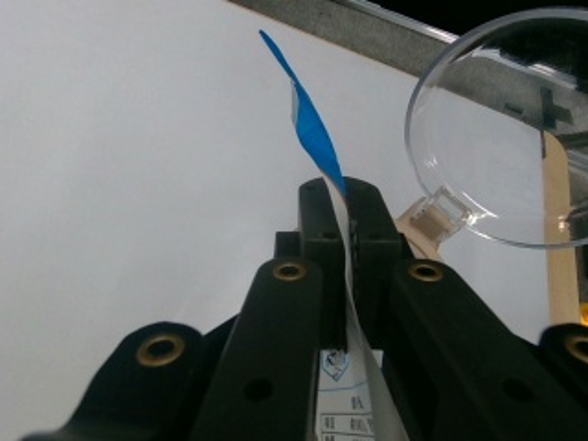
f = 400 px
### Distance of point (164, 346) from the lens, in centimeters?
6.4 cm

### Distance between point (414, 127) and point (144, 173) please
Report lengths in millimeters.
178 mm

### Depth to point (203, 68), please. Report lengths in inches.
11.7 in

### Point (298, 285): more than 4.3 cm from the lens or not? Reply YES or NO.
YES

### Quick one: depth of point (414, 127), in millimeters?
137 mm

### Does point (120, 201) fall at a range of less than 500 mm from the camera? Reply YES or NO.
YES

